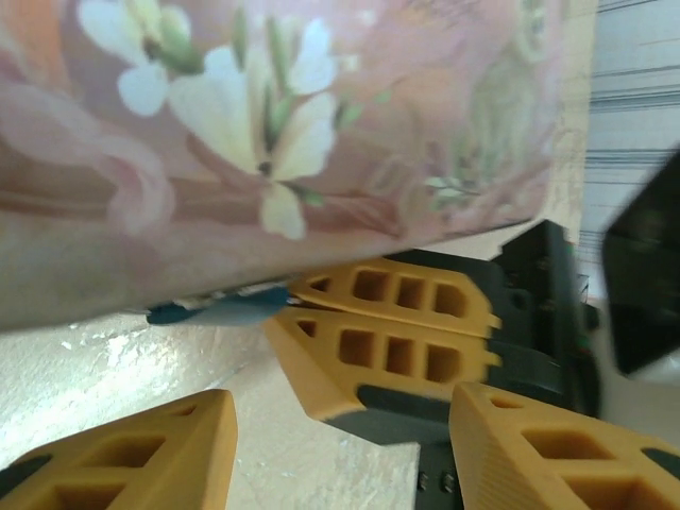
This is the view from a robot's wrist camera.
For the log: distance between the surface at (457,71) and the tin seen at (275,126)? Write numbers in words.
Answer:
Five centimetres.
For the log: distance between the surface at (512,28) and the surface at (570,68)? Write numbers in words.
Answer:
Thirty-eight centimetres.
For the log: distance between the surface at (414,325) and the surface at (480,41)? Write numbers in words.
Answer:
Seven centimetres.
For the log: distance between the surface at (330,245) and the surface at (117,441)? Write numbers in words.
Answer:
Five centimetres.
Need depth of the surface at (414,325) from the camera. Write numbers in words.
Answer:
Twelve centimetres.
Estimate the camera's range to the surface at (330,245). Write numbers in words.
Answer:
Seven centimetres.
